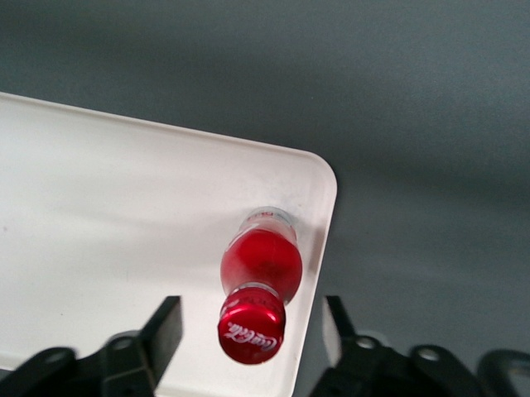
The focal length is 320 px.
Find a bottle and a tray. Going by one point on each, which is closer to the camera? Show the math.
Bottle: at (262, 260), depth ≈ 17.2 cm
Tray: at (122, 208), depth ≈ 30.8 cm
Comparison: 17.2 < 30.8
Closer to the camera: bottle
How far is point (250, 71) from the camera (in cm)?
29.4
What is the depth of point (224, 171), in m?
0.303
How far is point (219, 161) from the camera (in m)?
0.302
